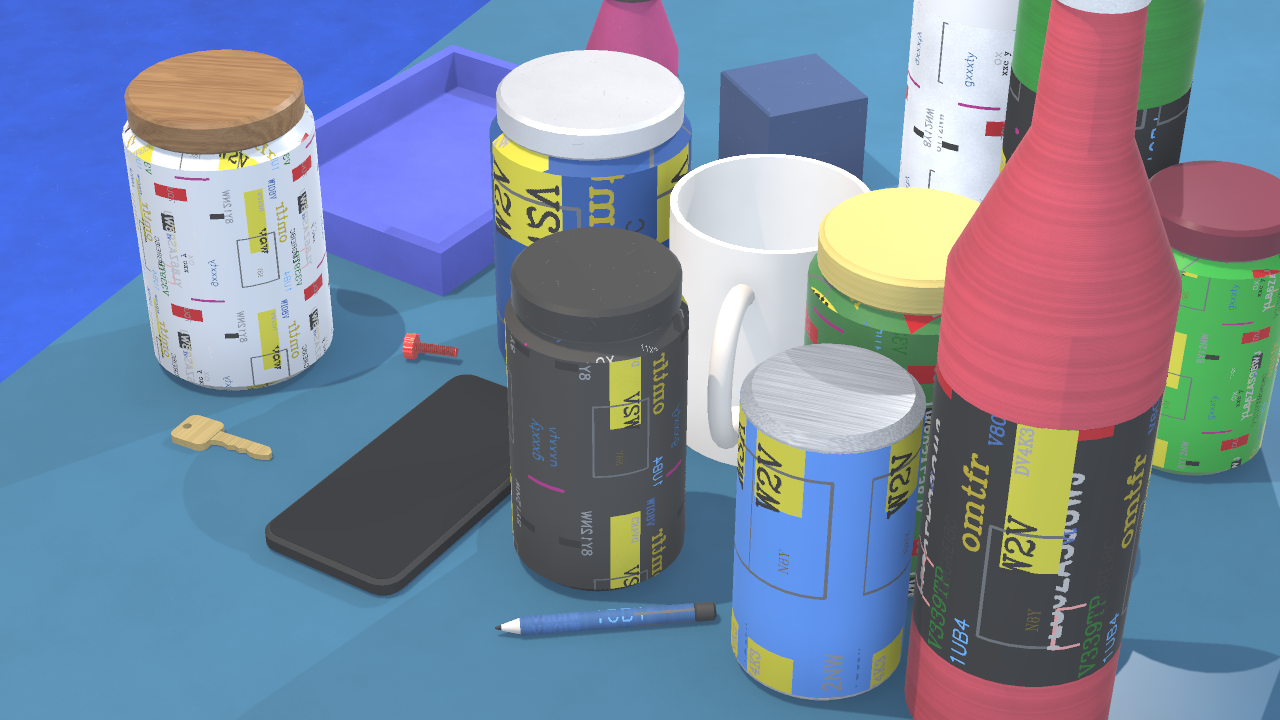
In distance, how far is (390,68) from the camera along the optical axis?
2.733 m

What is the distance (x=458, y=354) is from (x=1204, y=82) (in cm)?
51.0

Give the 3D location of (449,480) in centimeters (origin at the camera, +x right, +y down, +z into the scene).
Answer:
(-8.1, 5.1, 88.0)

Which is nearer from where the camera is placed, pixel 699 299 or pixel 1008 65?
pixel 699 299

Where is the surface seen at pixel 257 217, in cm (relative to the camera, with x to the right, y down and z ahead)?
(-16.5, -6.2, 89.9)

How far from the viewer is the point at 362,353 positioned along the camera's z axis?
3.203 feet

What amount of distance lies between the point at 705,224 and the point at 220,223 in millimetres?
211

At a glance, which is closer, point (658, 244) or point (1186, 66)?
point (658, 244)

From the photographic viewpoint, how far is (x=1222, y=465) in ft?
2.919

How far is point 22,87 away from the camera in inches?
105.56

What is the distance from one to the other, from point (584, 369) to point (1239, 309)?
0.277 metres

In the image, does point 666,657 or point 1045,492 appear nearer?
point 1045,492

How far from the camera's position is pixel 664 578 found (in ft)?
2.752

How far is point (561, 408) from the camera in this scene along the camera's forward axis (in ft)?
2.554

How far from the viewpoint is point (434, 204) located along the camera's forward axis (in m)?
1.090

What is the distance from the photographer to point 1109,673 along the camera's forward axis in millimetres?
744

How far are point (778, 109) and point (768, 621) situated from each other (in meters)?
0.376
